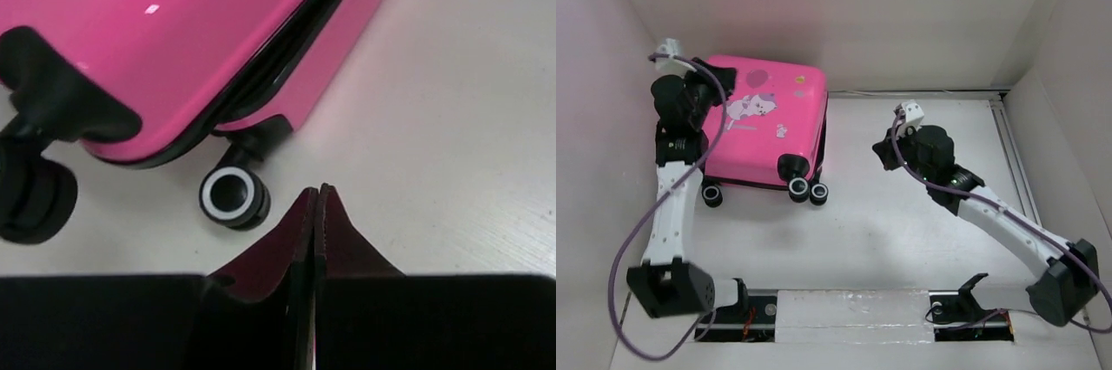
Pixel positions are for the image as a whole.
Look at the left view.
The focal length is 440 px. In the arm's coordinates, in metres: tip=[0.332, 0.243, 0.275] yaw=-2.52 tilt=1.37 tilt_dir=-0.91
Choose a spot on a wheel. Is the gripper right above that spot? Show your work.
Wheel: at (234, 195)
Where the gripper would land: (392, 301)
Error right in the picture: about -0.126 m
Error up in the picture: about 0.084 m
Picture right, in the arm's axes = (cos(yaw), sin(yaw)) = (cos(-2.52), sin(-2.52)) = (-0.813, -0.582)
Picture up, in the arm's axes = (-sin(yaw), cos(yaw)) = (0.582, -0.813)
Move = error right * picture right + error up * picture up = -0.126 * (-0.813, -0.582) + 0.084 * (0.582, -0.813) = (0.151, 0.005) m
New position = tip + move = (0.332, 0.243) + (0.151, 0.005) = (0.483, 0.248) m
Length of the move = sqrt(0.151^2 + 0.005^2) = 0.151 m
Lined up (within 0.02 m)? 0.151 >= 0.02, so no
